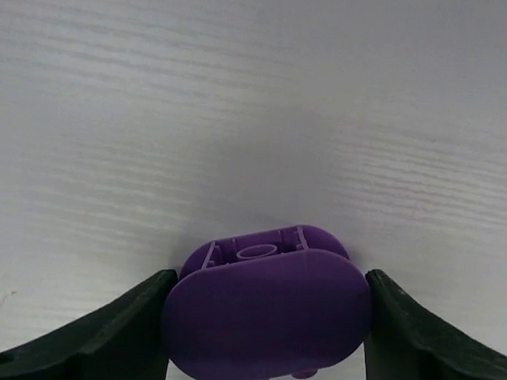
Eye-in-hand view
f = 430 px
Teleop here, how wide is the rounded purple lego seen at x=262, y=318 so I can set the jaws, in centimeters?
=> About 6.0 cm.
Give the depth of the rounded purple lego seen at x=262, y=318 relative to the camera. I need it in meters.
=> About 0.119 m.
